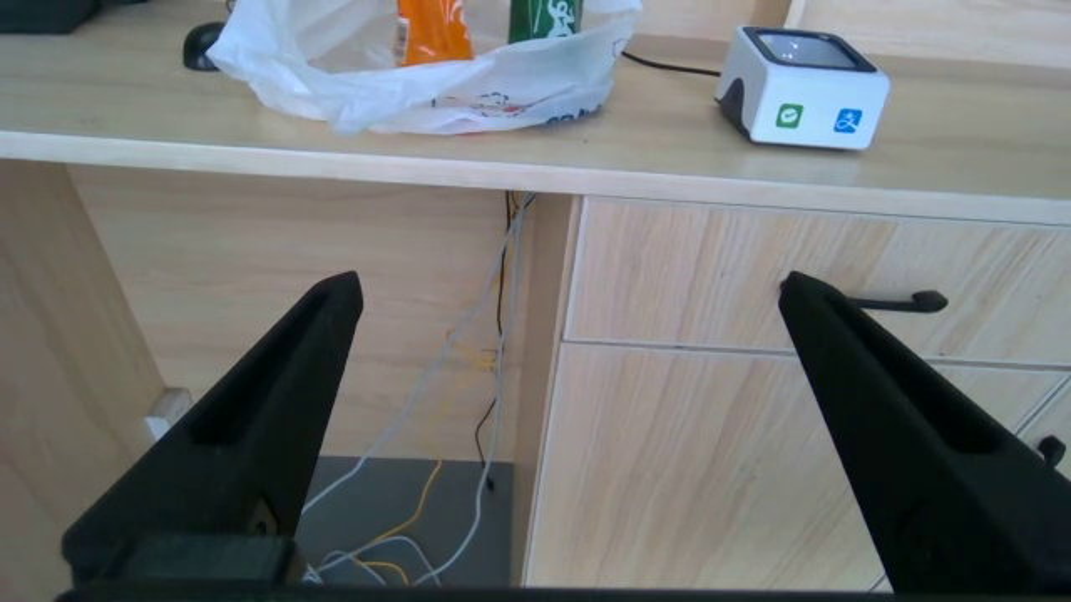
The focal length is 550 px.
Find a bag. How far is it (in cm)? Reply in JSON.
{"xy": [313, 74], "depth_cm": 31.3}
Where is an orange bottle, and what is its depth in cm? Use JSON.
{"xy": [432, 40], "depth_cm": 44.6}
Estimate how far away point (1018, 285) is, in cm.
43.4
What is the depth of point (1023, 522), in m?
0.070
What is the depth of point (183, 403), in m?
1.140
